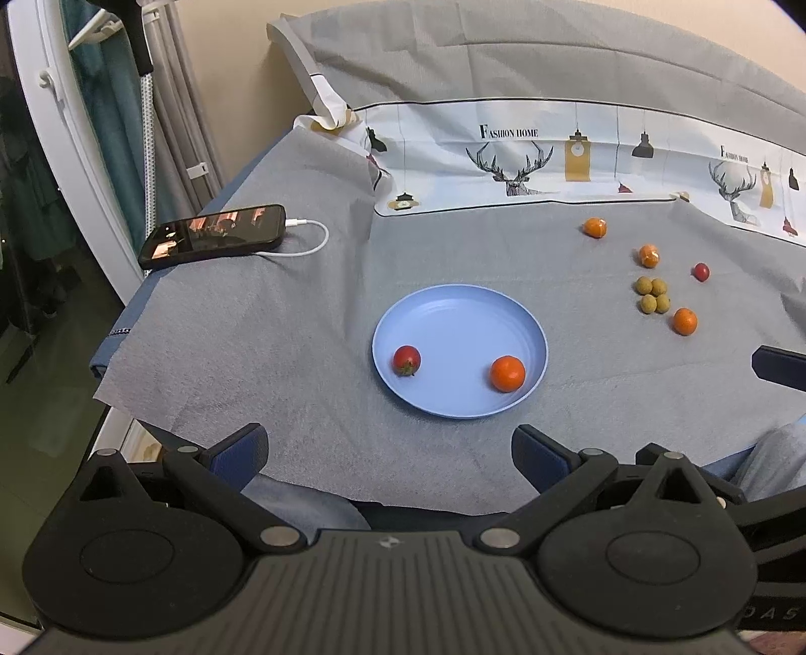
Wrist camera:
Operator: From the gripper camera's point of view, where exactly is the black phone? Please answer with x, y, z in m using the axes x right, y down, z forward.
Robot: (-0.149, -0.107, 0.352)
